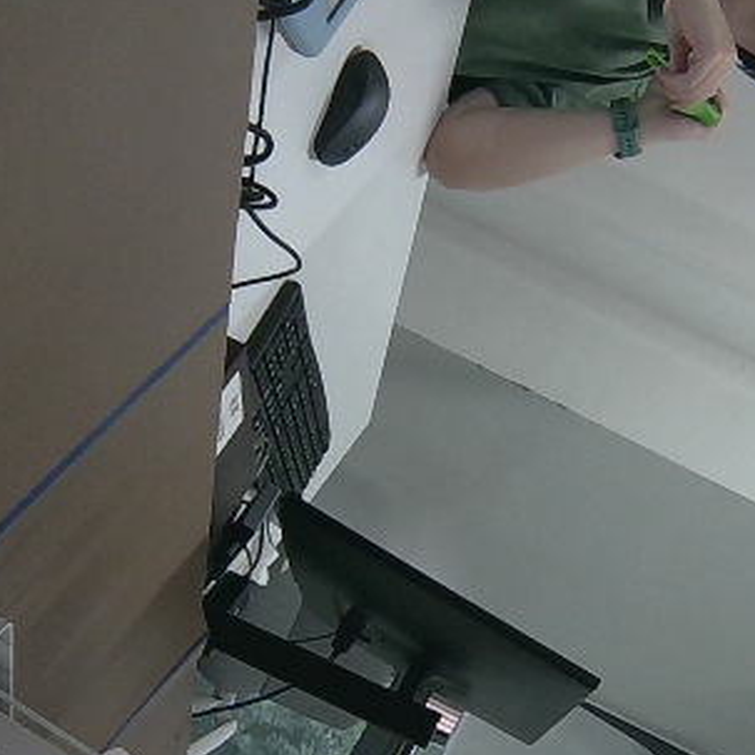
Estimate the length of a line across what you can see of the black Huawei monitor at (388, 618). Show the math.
Physical size ≈ 31.1 cm
Endpoints: (287, 557), (556, 719)
Size in pixels = √((556 − 287)² + (719 − 557)²) = 314 px
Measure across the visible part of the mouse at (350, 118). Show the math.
Physical size ≈ 10.2 cm
Endpoints: (327, 165), (378, 62)
Size in pixels = √((378 − 327)² + (165 − 62)²) = 115 px
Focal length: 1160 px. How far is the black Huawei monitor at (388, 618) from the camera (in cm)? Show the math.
Distance = focal length × physical size ÷ size in pixels = 1160 × 31.1 ÷ 314 = 114.9 cm
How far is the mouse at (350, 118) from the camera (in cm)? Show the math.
Distance = focal length × physical size ÷ size in pixels = 1160 × 10.2 ÷ 115 = 102.9 cm
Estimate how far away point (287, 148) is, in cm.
100.8
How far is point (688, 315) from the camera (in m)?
2.561
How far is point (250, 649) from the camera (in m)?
1.211
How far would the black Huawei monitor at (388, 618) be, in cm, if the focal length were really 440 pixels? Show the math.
Distance = focal length × physical size ÷ size in pixels = 440 × 31.1 ÷ 314 = 43.6 cm
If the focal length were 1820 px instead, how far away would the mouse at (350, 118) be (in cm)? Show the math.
Distance = focal length × physical size ÷ size in pixels = 1820 × 10.2 ÷ 115 = 161.4 cm
